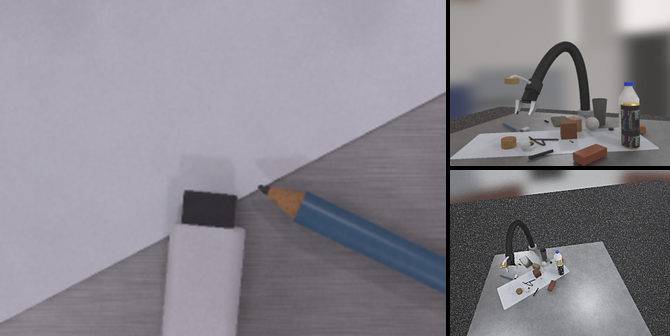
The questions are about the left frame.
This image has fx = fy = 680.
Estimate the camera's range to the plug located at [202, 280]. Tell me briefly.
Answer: The distance between the lens and the plug located at [202, 280] is 18.5 centimeters.
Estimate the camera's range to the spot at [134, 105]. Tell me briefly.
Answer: The distance between the lens and the spot at [134, 105] is 19.7 centimeters.
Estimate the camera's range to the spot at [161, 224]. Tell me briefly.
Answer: The distance between the lens and the spot at [161, 224] is 19.6 centimeters.
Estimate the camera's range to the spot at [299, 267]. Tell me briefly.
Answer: The distance between the lens and the spot at [299, 267] is 19.3 centimeters.
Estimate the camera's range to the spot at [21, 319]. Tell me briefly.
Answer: The distance between the lens and the spot at [21, 319] is 20.2 centimeters.
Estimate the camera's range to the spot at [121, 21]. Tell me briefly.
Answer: The distance between the lens and the spot at [121, 21] is 19.7 centimeters.
